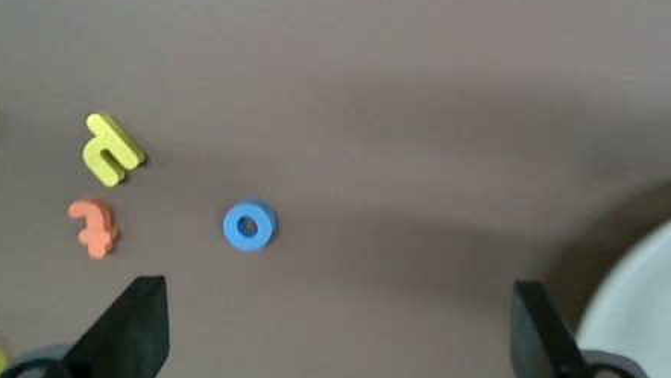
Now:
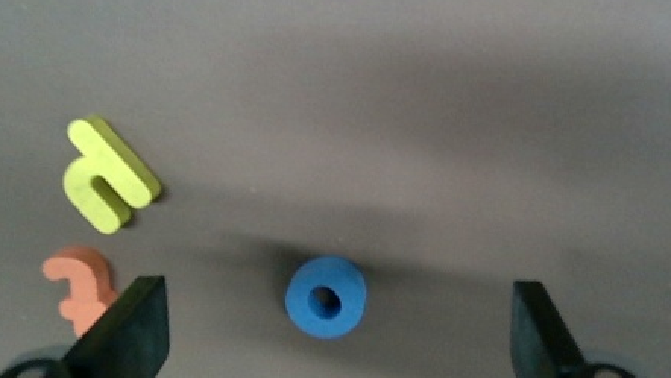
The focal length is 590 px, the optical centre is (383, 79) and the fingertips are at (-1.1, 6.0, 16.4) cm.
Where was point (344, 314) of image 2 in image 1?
[259, 235]
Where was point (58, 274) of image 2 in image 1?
[78, 213]
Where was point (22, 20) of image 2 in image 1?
[57, 52]
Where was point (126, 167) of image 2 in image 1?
[123, 144]
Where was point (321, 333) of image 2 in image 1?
[243, 246]
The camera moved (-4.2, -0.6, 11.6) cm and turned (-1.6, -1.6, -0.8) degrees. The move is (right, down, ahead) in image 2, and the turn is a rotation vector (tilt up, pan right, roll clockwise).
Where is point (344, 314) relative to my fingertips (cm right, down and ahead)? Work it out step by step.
Same point in image 1: (259, 235)
Lens distortion: small
Without the rotation = (259, 235) rotated by (1.6, 1.6, 0.8) degrees = (275, 215)
Shift in y = 215 − 314 = -99 px
Pixels from centre = 215 − 79 = 136 px
Depth = (focal length × move down − pixels from centre × move ahead) ÷ shift = (590 × (-0.6) − 136 × 11.6) ÷ (-99) = (-354 − 1577.6) ÷ (-99) = -1931.6 ÷ (-99) = 19.5 cm
Right of the camera = (x − centre x) × depth ÷ focal length = (344 − 383) × 19.5 ÷ 590 = -1.3 cm
Down from the camera = (y − centre y) × depth ÷ focal length = (314 − 79) × 19.5 ÷ 590 = 7.8 cm
Offset = (right, down, depth) − fingertips = (-1.3, 7.8, 19.5) − (-1.1, 6.0, 16.4) = (-0.2, 1.8, 3.1) cm
Between the fingers? no
